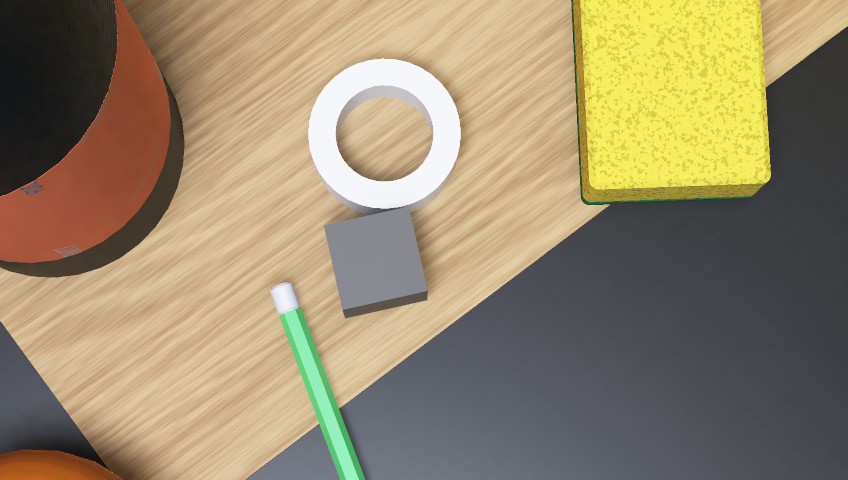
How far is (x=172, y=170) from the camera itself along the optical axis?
658 mm

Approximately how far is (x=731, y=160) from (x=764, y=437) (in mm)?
95

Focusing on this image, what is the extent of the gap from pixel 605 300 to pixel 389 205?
0.08 metres

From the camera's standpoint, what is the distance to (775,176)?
68.2cm

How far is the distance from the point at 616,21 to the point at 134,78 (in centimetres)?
17.0

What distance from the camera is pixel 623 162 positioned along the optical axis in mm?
643

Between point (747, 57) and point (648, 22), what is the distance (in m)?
0.03

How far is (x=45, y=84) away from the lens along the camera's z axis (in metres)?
0.47

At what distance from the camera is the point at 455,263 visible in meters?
0.67

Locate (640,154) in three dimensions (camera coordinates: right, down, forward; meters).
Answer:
(0.069, -0.027, 0.643)

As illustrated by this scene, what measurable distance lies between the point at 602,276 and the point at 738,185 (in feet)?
0.19

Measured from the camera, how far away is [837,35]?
2.258 feet

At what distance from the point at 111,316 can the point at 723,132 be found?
0.686 ft

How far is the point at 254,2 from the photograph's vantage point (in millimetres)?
686

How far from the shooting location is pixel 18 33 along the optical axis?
0.44 meters

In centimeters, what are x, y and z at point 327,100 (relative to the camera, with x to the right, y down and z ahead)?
(-3.2, -4.6, 66.2)

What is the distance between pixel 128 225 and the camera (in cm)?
64.1

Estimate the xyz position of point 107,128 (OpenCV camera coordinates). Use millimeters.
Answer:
(-84, -30, 540)
